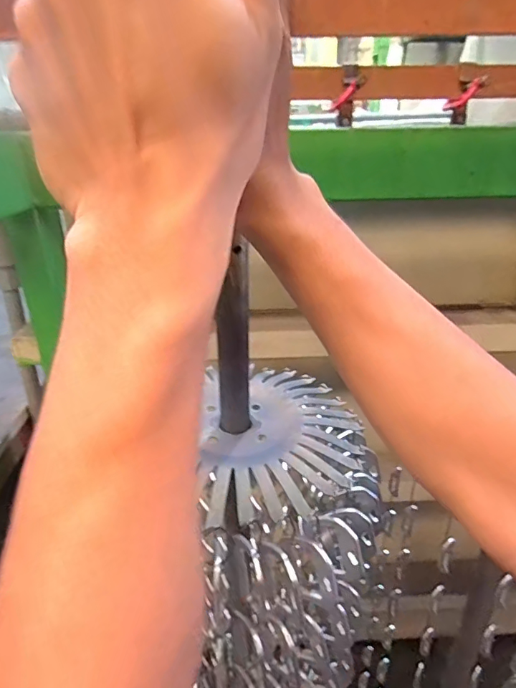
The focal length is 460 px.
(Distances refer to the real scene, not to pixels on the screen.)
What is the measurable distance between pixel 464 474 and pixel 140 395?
0.17 m

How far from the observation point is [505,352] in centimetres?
70.5

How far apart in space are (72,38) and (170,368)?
0.339ft

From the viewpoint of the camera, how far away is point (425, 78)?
875mm

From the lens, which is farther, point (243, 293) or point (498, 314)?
point (498, 314)

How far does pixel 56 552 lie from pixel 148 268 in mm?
99

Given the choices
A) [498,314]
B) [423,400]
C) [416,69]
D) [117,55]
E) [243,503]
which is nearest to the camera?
[117,55]

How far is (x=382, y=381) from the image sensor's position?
237 millimetres

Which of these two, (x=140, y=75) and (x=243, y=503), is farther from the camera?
(x=243, y=503)

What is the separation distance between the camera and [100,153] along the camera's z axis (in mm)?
149

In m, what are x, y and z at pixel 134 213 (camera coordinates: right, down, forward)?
(-0.041, -0.044, 0.152)

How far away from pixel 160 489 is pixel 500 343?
0.68 m

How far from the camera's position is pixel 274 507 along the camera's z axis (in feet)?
1.01

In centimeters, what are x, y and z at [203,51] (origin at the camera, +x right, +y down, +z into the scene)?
(-1.6, -8.8, 13.8)

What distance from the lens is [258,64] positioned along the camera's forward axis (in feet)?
0.49

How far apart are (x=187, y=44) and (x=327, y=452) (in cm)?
29.2

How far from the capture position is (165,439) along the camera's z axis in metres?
0.16

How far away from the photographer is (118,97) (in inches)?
5.50

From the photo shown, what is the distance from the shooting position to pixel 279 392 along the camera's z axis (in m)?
0.42

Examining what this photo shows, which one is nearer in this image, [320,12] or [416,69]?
[320,12]

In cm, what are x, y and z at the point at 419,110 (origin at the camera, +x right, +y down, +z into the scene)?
(33.1, -48.0, 93.4)

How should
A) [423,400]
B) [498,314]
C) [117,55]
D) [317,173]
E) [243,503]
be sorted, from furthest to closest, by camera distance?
[498,314], [317,173], [243,503], [423,400], [117,55]

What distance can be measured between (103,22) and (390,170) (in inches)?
18.04
